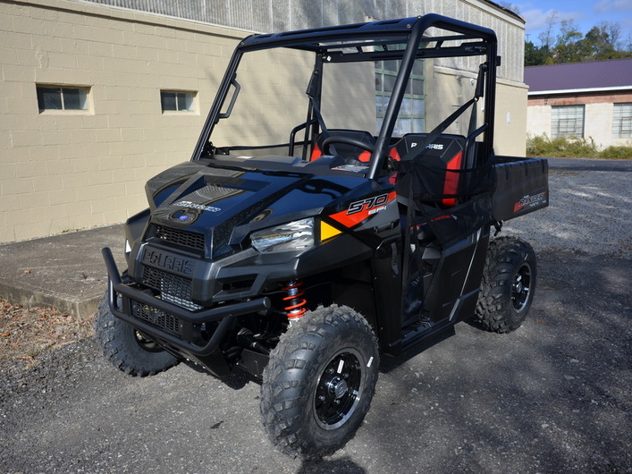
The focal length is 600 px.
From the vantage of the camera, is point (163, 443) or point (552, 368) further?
point (552, 368)

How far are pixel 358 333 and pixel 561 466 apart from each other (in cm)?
115

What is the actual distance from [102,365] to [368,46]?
2.84 m

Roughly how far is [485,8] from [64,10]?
1496cm

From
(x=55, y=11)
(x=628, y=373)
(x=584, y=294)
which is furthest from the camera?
(x=55, y=11)

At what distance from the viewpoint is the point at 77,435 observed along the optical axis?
327 cm

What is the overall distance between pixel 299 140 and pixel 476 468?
2806mm

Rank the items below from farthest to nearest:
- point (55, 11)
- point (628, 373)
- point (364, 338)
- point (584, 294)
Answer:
point (55, 11), point (584, 294), point (628, 373), point (364, 338)

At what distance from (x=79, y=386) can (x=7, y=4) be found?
5.52m

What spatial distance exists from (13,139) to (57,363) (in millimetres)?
4310

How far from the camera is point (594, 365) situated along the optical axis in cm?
397

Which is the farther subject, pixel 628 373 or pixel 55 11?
pixel 55 11

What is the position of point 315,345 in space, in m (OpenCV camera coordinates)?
(0.00, 0.50, 2.76)

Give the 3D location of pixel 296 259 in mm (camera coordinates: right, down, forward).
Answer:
(-90, 105, 2748)

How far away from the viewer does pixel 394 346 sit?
3.33m

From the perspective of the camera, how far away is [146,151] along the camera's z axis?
29.6ft

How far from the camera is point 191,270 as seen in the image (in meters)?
2.81

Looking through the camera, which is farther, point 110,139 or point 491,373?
point 110,139

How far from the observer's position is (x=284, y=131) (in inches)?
428

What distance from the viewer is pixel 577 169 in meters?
19.6

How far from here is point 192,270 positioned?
2.80 meters

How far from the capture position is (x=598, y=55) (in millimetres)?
54596

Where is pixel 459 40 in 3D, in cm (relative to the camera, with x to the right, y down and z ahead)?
(96, -130, 395)
